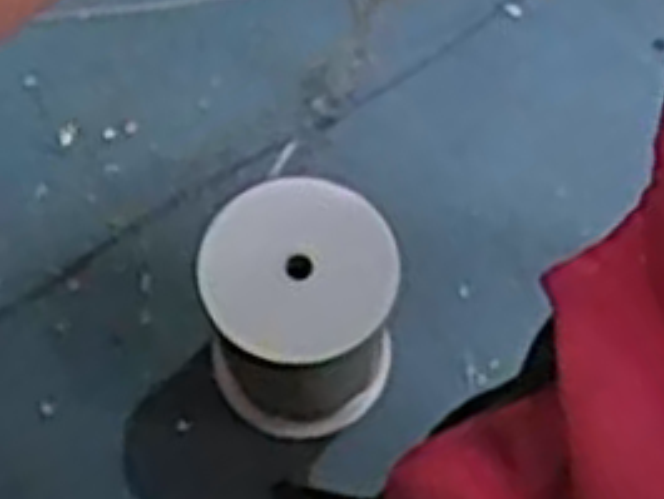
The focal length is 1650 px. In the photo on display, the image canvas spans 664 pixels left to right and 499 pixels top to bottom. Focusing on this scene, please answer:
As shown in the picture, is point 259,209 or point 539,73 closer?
point 259,209

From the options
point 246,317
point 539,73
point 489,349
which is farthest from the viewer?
point 539,73

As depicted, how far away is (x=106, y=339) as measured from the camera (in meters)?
1.197

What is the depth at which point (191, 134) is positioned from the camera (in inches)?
47.93

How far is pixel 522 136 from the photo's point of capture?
4.027 feet

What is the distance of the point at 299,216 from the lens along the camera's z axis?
3.486 ft

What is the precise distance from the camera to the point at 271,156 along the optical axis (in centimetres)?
125.7

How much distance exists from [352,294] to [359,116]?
273 mm

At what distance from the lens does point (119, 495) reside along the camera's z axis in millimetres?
1151

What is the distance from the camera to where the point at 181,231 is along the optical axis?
1.233 meters

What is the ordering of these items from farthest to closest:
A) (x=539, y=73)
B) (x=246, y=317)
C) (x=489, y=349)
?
(x=539, y=73) → (x=489, y=349) → (x=246, y=317)

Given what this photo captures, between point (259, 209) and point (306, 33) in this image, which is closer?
point (259, 209)

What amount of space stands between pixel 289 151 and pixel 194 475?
275 millimetres

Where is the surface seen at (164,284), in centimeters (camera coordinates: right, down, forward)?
(-12.3, 2.6, 121.9)

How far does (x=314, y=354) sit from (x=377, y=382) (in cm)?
14.5

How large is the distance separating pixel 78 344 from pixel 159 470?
0.125 m

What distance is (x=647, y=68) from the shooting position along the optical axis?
1252 millimetres

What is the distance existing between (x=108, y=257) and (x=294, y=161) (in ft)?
0.518

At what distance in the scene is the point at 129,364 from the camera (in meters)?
1.194

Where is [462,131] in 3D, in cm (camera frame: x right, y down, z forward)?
(9.8, -8.9, 124.3)

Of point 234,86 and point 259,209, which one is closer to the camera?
point 259,209

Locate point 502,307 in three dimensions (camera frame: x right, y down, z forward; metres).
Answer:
(0.120, 0.041, 1.164)

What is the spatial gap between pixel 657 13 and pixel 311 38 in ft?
0.922
